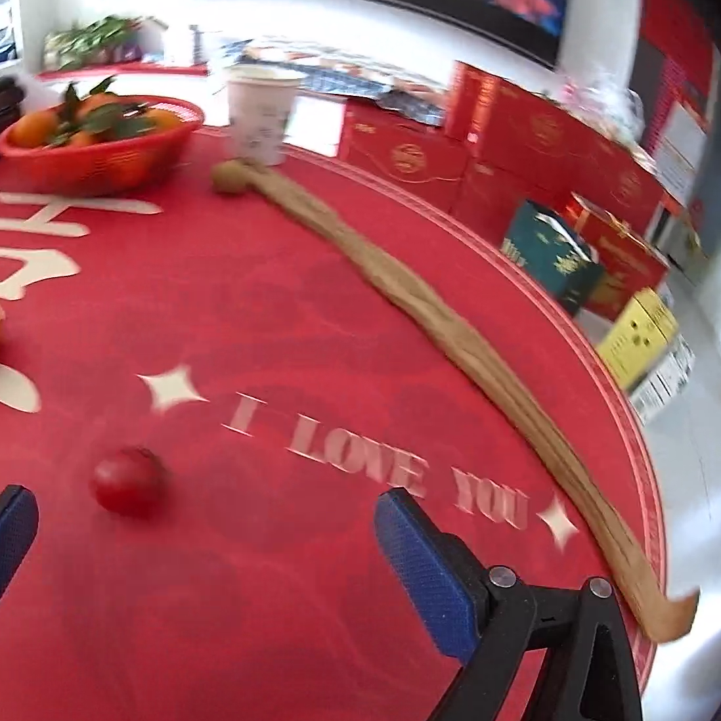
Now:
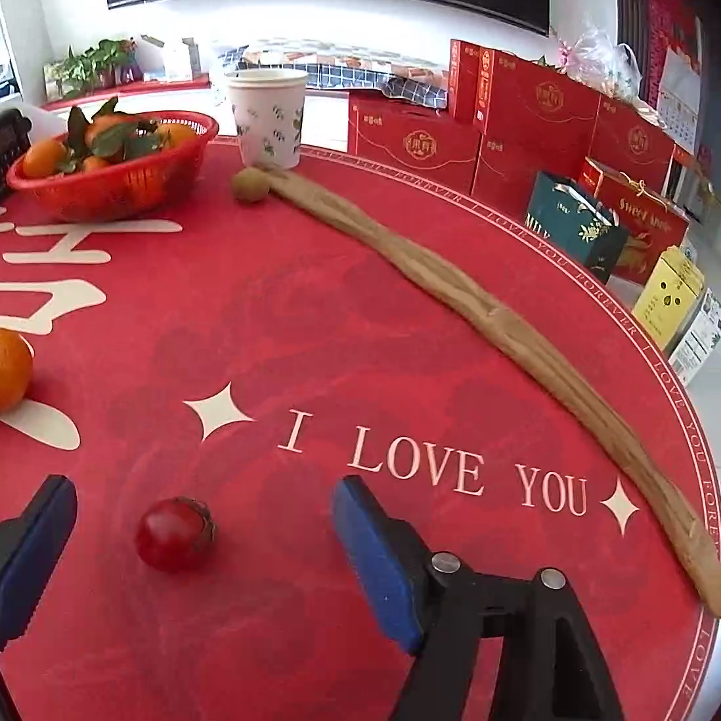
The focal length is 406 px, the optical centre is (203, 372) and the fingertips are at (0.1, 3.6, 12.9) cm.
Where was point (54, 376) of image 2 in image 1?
[20, 341]
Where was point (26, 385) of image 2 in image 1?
out of view
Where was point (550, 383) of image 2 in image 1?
[499, 398]
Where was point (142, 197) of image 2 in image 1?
[124, 177]
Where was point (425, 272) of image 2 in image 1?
[388, 279]
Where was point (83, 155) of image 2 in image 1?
[73, 130]
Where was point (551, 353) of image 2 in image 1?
[504, 371]
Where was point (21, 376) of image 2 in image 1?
out of view
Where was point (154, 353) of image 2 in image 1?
[117, 328]
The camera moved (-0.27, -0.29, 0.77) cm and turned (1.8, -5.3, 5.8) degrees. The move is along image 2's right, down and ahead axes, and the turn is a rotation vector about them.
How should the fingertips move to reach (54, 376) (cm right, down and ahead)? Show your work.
Same point in image 1: (20, 341)
Lens distortion: small
With the camera's turn undone = (20, 341) rotated by (-1.8, 5.3, -5.8) degrees = (62, 371)
Parallax in x = 62 - 54 = 8 px, too small to triangulate
Estimated depth: about 18.4 cm
Right of the camera: about -7.1 cm
Down from the camera: about 0.2 cm
Offset = (right, down, depth) - fingertips = (-7.1, 0.2, 18.4) - (0.1, 3.6, 12.9) = (-7.2, -3.4, 5.5) cm
Between the fingers? no
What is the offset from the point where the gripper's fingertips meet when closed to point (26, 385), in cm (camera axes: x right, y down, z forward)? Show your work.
Same point in image 1: out of view, so can't triangulate
Estimated depth: about 16.7 cm
Right of the camera: about -7.8 cm
Down from the camera: about 0.5 cm
Offset = (right, down, depth) - fingertips = (-7.8, 0.5, 16.7) - (0.1, 3.6, 12.9) = (-7.9, -3.1, 3.8) cm
Between the fingers? no
